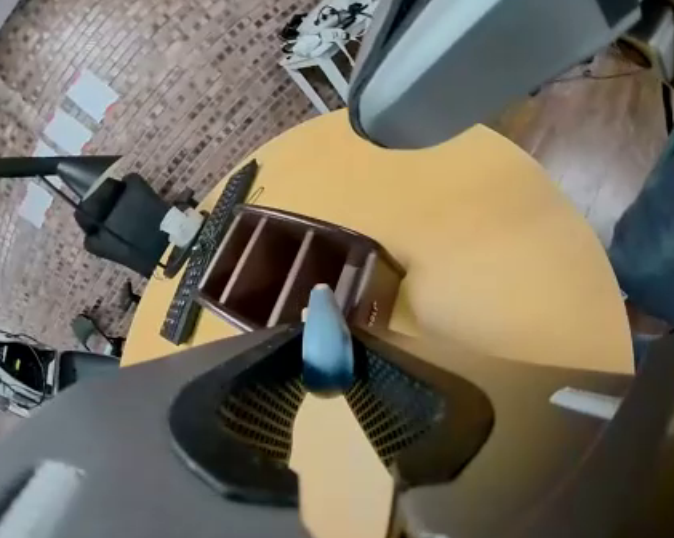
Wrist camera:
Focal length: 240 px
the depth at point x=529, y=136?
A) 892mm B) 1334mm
A
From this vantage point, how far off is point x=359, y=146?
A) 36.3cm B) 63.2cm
A
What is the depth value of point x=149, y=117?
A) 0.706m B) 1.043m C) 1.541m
B
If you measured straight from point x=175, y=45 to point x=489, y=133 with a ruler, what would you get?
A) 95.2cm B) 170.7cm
B
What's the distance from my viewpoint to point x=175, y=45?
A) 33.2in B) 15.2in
A
